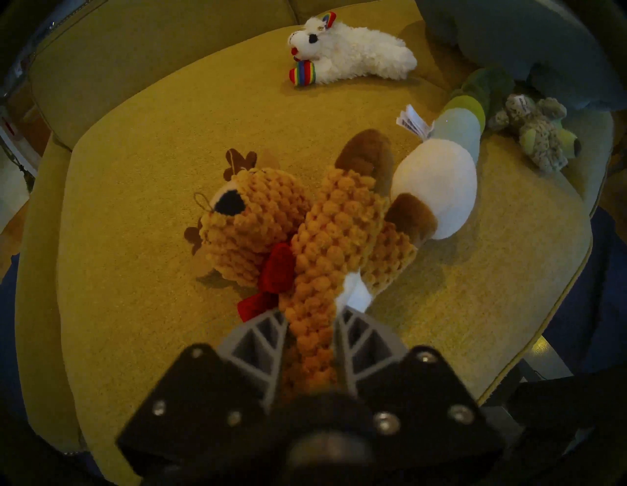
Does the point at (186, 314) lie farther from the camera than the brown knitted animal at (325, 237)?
yes

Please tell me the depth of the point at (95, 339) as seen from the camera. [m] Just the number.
0.156

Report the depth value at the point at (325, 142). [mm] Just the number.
229

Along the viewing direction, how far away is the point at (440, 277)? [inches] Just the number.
6.3

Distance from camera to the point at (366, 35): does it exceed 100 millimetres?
yes

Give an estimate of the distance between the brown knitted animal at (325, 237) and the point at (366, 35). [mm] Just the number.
300

